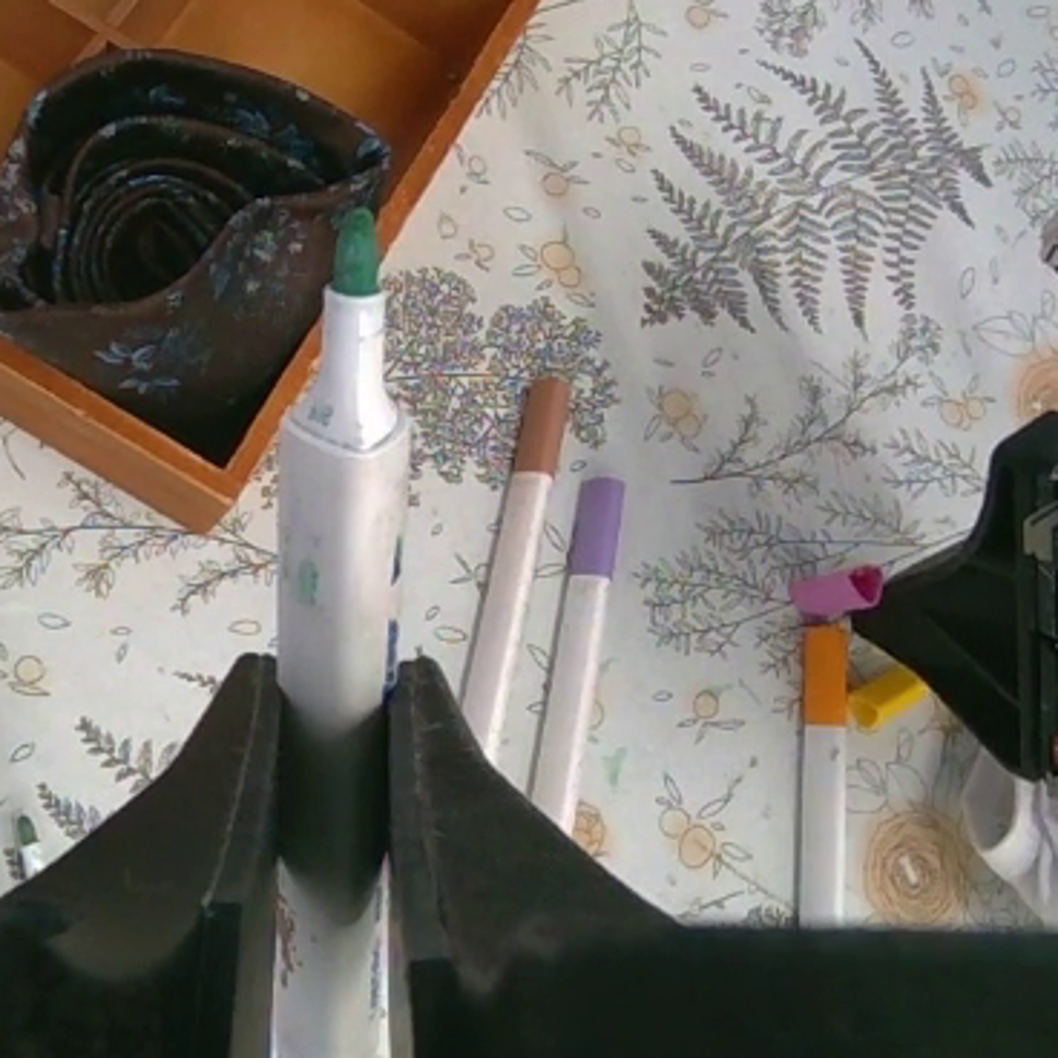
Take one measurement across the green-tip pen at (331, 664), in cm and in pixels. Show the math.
Actual size ≈ 1.1 cm
Opposite edges: (277, 661), (392, 668)
Size in pixels = √((392 − 277)² + (668 − 661)²) = 115 px
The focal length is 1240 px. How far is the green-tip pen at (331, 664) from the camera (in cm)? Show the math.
Distance from the camera = focal length × actual size / size in pixels = 1240 × 1.1 / 115 = 11.9 cm
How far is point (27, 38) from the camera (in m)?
0.330
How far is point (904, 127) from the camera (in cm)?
43.6
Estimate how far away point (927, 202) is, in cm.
43.3
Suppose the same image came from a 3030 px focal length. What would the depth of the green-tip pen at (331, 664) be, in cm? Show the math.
Distance from the camera = focal length × actual size / size in pixels = 3030 × 1.1 / 115 = 29.0 cm
